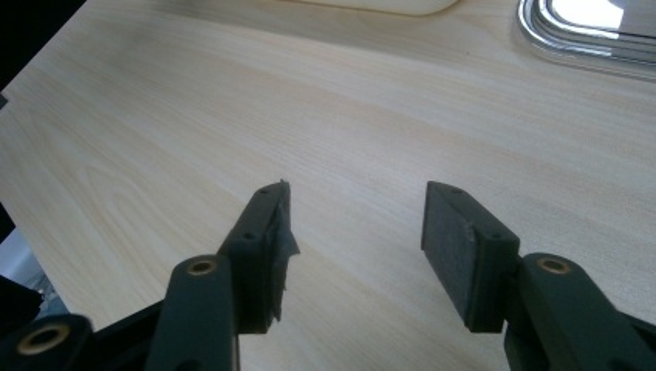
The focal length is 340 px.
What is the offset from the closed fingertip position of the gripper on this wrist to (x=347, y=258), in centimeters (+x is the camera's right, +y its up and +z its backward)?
(0.0, -2.7, -4.3)

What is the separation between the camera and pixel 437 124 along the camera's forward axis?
16.6cm

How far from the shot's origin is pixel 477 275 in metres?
0.07

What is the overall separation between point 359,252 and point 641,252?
102 millimetres

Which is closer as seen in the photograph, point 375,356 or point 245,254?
point 245,254

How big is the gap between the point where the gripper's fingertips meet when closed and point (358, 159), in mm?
65

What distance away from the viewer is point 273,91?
0.22 m

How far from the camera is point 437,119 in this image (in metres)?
0.17

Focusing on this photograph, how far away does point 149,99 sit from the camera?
0.875 ft

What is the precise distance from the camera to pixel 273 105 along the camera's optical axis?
213 millimetres

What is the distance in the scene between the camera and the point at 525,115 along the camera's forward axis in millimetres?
152

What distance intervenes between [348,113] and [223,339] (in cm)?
15.5

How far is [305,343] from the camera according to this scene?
146mm

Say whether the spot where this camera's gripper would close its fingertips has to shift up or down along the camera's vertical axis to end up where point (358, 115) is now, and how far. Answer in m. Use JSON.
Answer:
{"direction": "up", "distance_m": 0.045}

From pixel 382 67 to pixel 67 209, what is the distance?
24.6cm

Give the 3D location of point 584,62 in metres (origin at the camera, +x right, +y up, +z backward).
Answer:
(0.117, 0.056, -0.152)

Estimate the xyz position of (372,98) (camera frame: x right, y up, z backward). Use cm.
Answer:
(2.5, 4.9, -18.8)

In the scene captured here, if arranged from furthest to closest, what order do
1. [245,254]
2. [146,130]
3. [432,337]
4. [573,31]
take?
[146,130] → [573,31] → [432,337] → [245,254]

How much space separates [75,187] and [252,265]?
0.26 m

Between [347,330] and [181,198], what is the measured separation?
0.13 meters

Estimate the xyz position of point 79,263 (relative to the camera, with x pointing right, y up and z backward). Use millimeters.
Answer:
(-162, -51, -218)

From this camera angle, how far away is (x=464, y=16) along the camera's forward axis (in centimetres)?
18.7

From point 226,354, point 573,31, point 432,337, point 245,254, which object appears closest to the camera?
point 226,354

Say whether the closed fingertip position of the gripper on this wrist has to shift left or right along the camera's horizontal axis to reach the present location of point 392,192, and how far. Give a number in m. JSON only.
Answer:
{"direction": "right", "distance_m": 0.022}

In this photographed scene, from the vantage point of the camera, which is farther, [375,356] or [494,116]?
[494,116]

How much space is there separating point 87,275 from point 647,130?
0.30 meters

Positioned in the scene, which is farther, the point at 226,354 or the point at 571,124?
the point at 571,124
